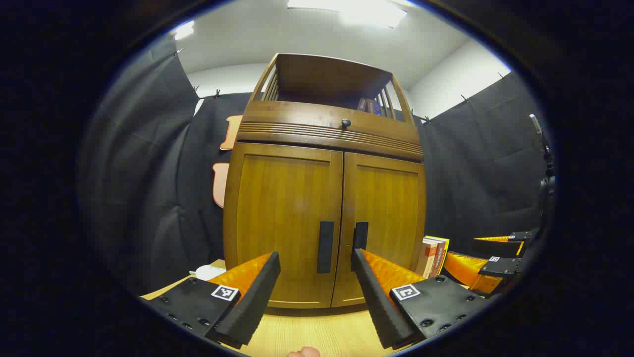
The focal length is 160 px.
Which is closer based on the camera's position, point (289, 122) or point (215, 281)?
point (215, 281)

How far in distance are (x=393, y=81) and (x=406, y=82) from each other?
6.152ft

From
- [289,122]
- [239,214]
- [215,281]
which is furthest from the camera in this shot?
[289,122]

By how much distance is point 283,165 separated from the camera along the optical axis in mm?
373

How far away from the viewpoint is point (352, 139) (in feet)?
1.33

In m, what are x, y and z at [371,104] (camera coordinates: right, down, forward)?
(0.282, -0.435, 0.690)

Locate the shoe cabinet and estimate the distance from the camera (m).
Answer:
(324, 198), 0.375 m

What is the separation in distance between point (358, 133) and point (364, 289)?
0.41 meters

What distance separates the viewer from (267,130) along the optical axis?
382 mm

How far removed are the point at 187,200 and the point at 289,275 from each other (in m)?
0.93

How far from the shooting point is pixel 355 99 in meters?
0.84

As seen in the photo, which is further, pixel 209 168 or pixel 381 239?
pixel 209 168

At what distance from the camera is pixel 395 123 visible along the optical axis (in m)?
0.44

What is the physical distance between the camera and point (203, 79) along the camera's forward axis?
1014 mm

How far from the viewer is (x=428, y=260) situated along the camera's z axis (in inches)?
15.74

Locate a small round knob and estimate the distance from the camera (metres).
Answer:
(345, 122), 0.404 metres

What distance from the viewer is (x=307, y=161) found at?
1.258 feet

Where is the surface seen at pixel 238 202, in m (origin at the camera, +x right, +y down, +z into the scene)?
(-0.186, 0.061, 0.342)

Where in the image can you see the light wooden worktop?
(317, 332)

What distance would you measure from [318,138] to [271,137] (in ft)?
0.40
